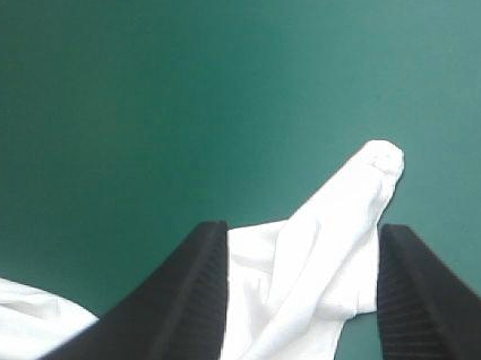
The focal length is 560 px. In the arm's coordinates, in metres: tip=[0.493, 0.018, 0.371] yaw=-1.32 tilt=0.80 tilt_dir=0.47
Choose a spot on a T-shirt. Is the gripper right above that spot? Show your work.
T-shirt: pixel (359, 181)
Spot straight below the gripper: (385, 331)
Error right in the image ≈ -0.013 m
Error up in the image ≈ 0.101 m
Image right, in the arm's axes = (cos(yaw), sin(yaw)) = (cos(-1.32), sin(-1.32)) = (0.248, -0.969)
Image up, in the arm's axes = (-sin(yaw), cos(yaw)) = (0.969, 0.248)
Move = error right * image right + error up * image up = -0.013 * (0.248, -0.969) + 0.101 * (0.969, 0.248) = (0.095, 0.038) m
New position = tip + move = (0.493, 0.018) + (0.095, 0.038) = (0.588, 0.056) m
Length of the move = sqrt(0.095^2 + 0.038^2) = 0.102 m
Lined up (within 0.02 m)? 0.102 >= 0.02, so no
